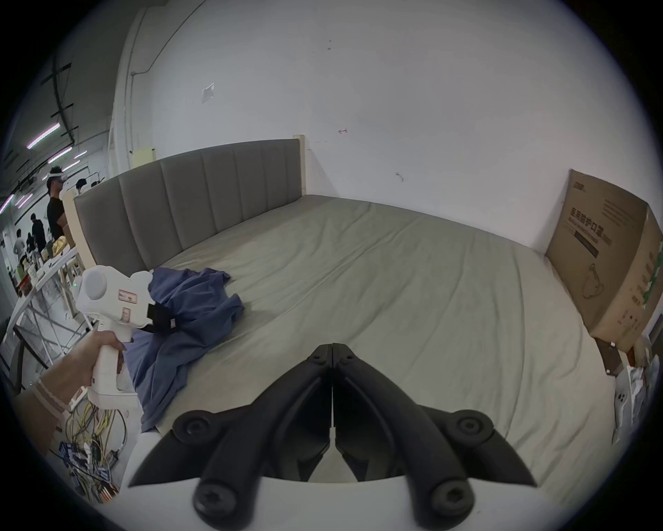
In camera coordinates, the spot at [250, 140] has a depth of 47.0 in.
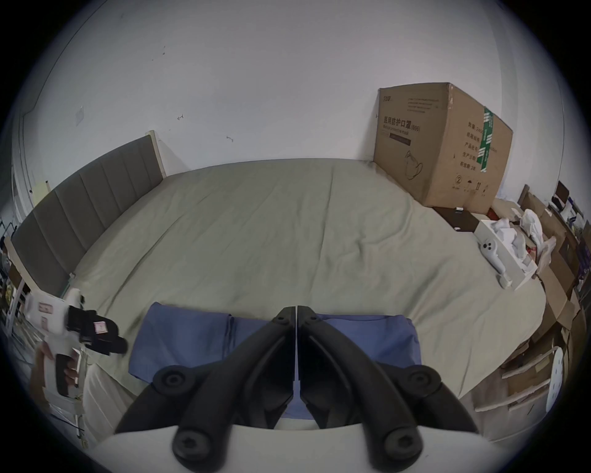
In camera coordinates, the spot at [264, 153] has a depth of 39.8 in.
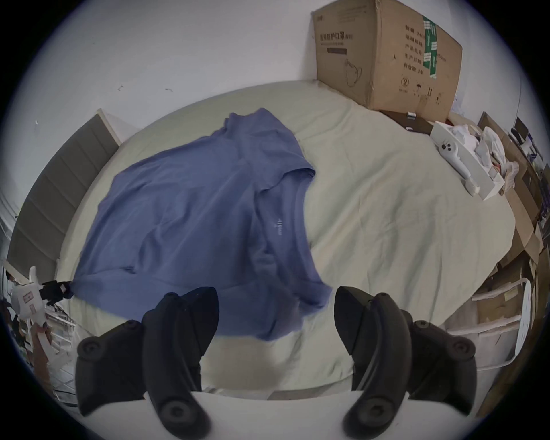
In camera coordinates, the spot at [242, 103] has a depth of 20.9 in.
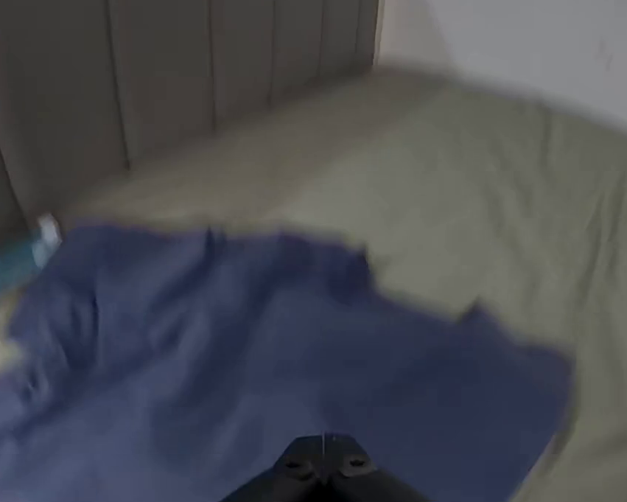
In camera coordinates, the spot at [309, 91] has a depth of 30.8 in.
